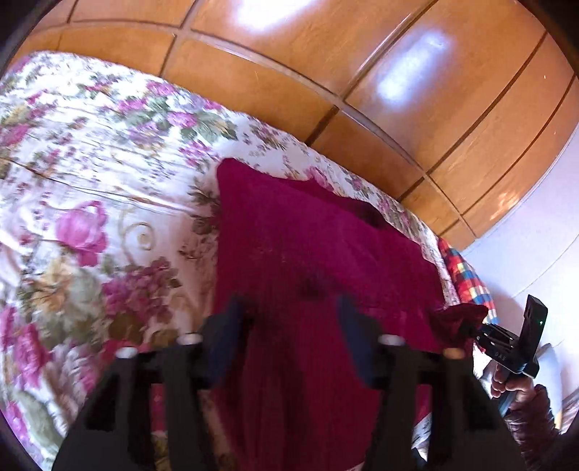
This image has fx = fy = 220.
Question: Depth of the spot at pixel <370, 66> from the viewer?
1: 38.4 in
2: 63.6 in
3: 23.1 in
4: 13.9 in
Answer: 4

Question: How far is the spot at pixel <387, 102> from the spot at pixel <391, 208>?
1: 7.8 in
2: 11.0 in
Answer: 2

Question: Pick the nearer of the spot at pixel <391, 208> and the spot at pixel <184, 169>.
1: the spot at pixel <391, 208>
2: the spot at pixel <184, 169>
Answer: 2

